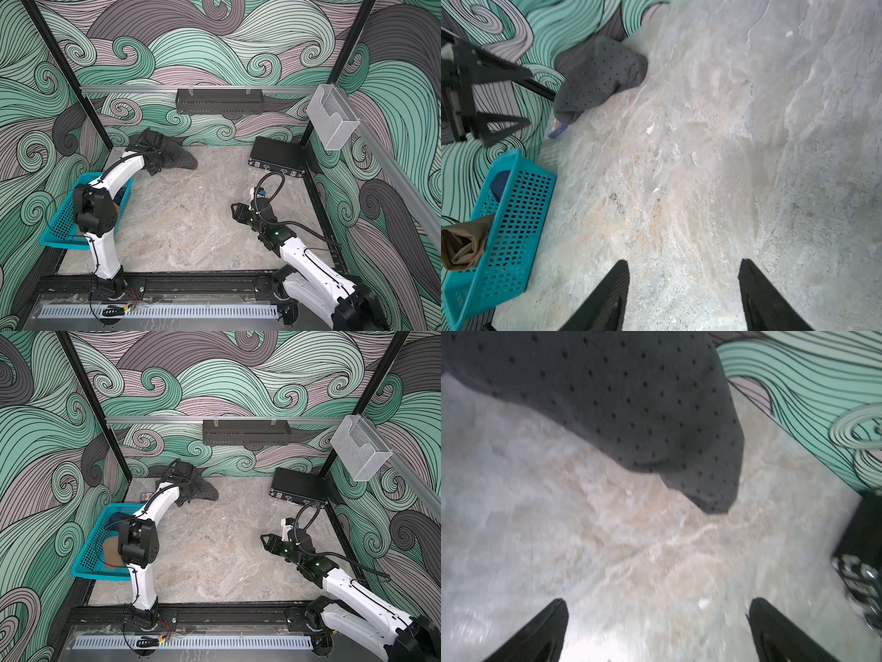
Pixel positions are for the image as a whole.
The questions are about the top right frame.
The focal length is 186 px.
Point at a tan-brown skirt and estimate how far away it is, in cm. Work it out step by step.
Pixel: (461, 243)
Edge pixels: (462, 222), (474, 267)
Apparent span = sqrt((474 - 462)**2 + (267 - 222)**2) = 47 px
Actual span ~ 8.8 cm
Distance = focal length * actual span / apparent span = 186 * 8.8 / 47 = 34.8 cm
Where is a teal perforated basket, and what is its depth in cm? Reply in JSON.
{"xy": [515, 229], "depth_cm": 41.6}
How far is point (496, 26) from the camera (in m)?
0.522
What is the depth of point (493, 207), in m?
0.540
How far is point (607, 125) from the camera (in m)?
0.433
